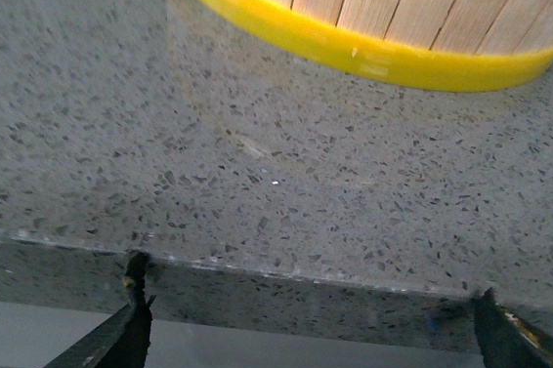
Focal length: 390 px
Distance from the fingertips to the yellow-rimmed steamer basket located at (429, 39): 10.6 cm.
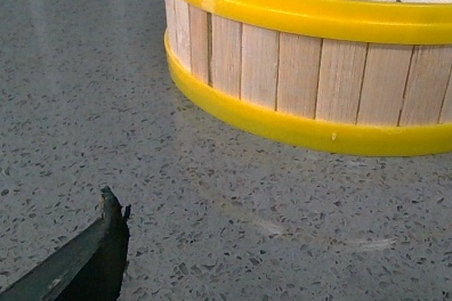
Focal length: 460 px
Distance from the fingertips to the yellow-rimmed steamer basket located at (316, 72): 9.3 cm.
